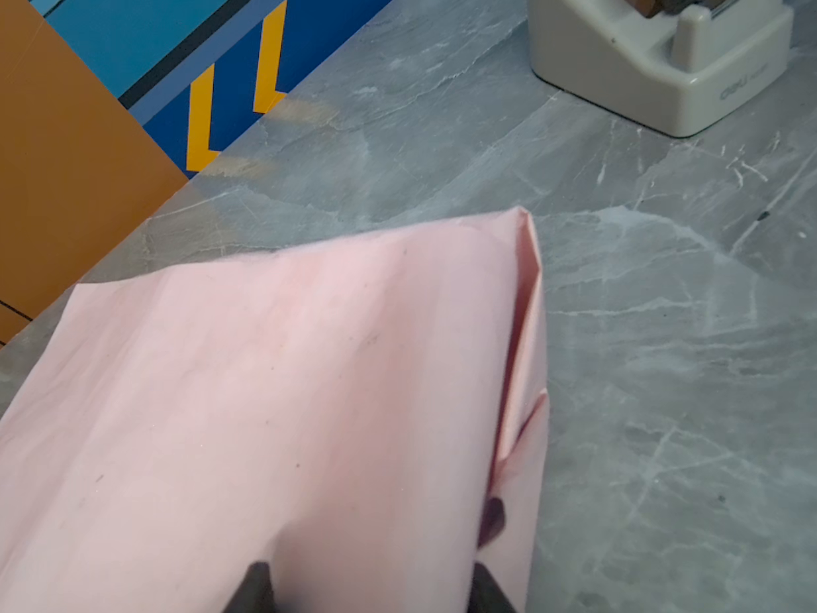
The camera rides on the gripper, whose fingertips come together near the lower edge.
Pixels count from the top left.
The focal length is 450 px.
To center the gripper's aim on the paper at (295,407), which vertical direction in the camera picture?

up

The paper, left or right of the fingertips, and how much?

left 1.8 cm

